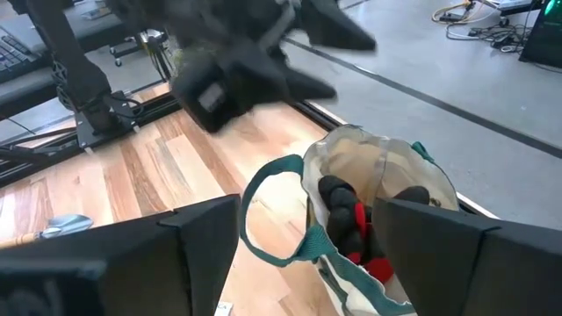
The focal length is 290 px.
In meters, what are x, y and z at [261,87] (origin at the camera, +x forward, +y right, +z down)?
(0.208, -0.015, -0.052)

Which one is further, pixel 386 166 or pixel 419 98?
pixel 419 98

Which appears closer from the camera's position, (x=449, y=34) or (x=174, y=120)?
(x=174, y=120)

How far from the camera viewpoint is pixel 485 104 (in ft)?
6.435

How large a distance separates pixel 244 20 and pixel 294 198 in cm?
28.8

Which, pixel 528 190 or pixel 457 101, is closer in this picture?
pixel 528 190

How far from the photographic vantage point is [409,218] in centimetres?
8.3

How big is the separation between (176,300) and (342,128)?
11.67 inches

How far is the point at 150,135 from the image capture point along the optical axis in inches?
25.28

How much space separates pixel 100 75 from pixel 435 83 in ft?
7.641

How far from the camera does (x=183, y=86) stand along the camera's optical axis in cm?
20.8

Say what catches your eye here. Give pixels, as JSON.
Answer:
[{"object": "bag", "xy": [307, 219]}]

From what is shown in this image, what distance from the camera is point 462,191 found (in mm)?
1481

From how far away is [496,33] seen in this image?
2.595 meters

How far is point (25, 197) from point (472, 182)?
5.893 ft

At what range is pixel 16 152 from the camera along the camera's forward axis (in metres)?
0.571

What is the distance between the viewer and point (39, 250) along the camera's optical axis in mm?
43

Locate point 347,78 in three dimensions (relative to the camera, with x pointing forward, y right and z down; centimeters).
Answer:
(248.4, 56.4, -69.7)
